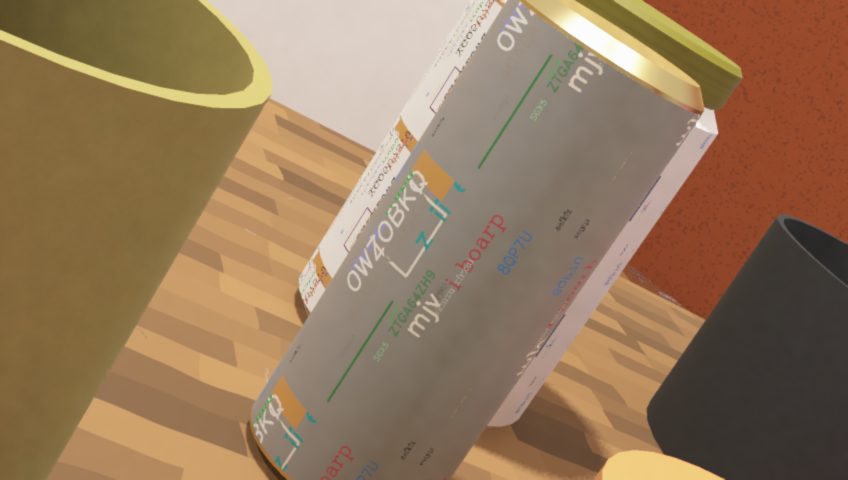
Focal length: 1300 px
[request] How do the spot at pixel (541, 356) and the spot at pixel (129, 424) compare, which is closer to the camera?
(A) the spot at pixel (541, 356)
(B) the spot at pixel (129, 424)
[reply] B
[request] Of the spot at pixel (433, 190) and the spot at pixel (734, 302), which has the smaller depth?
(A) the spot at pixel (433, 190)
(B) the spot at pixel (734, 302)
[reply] A
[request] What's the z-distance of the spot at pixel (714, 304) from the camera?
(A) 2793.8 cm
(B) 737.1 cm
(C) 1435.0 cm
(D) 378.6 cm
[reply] D
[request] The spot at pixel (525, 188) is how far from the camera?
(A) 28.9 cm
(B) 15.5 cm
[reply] A
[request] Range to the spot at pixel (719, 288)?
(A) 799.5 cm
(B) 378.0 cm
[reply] B
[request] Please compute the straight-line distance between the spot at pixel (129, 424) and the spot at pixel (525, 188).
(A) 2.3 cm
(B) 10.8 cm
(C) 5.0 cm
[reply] B
